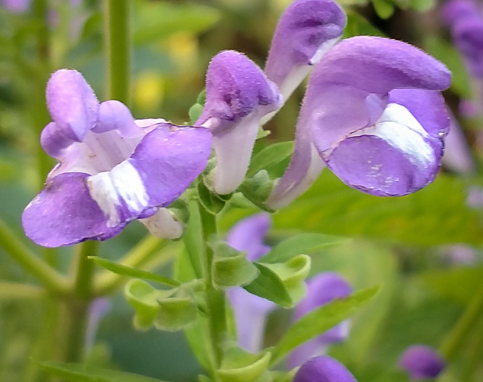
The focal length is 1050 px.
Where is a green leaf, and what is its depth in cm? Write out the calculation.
Pixel: (320, 321)
Endpoints: (272, 352), (378, 287)
Apparent size = sqrt((378 - 272)^2 + (352 - 287)^2) = 124 px
True size: about 1.1 cm
Depth = focal length * true size / apparent size = 1050 * 1.1 / 124 = 9.3 cm
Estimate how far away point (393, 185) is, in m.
0.08
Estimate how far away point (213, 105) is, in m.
0.08
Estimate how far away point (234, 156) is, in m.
0.08
